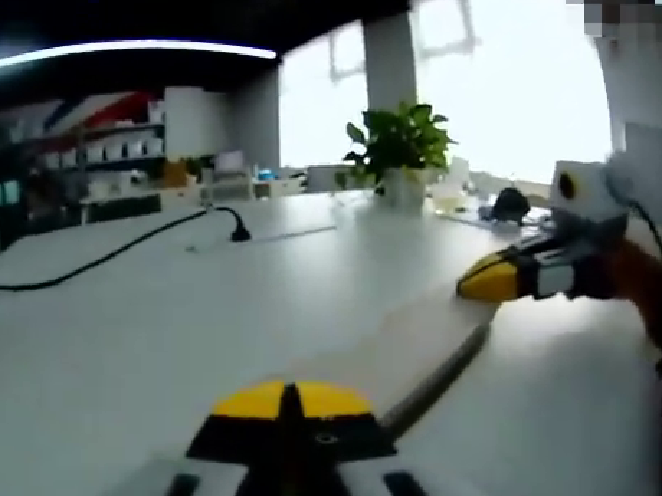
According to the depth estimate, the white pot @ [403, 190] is 914 mm from the camera.
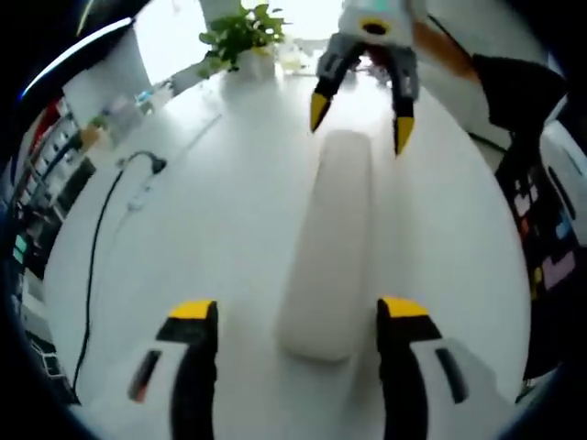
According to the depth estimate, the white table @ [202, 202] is 213 mm from the camera.
